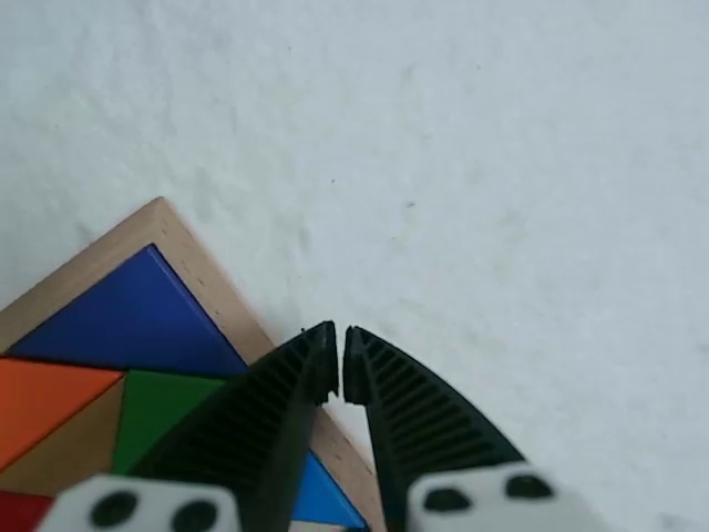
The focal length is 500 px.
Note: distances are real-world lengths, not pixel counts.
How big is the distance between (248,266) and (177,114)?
4.9 cm

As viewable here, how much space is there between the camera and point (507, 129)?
154mm

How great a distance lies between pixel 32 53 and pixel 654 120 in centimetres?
18.8

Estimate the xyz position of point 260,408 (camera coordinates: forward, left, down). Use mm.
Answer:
(98, 17, 29)

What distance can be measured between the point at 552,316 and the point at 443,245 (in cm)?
3.9

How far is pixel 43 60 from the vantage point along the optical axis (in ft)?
0.484

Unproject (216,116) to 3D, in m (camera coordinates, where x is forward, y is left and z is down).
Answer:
(0.149, 0.039, -0.042)

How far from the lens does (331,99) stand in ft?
0.498

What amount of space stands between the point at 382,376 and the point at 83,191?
0.102 metres

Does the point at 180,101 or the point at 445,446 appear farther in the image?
the point at 180,101

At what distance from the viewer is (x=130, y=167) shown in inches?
5.76

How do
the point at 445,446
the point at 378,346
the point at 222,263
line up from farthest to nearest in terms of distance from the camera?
the point at 222,263 > the point at 378,346 > the point at 445,446

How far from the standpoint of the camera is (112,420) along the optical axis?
0.461 feet

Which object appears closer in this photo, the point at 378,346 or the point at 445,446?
the point at 445,446

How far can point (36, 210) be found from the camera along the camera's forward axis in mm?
145

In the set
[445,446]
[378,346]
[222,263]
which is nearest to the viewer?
[445,446]

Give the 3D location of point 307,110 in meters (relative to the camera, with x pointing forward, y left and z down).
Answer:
(0.151, 0.012, -0.044)

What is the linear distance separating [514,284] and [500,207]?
23mm

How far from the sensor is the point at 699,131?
0.155 meters

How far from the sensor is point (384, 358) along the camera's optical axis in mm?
114

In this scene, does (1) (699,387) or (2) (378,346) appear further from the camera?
(1) (699,387)

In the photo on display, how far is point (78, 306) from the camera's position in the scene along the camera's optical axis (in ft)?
0.466

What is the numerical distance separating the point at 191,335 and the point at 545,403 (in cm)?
10.6
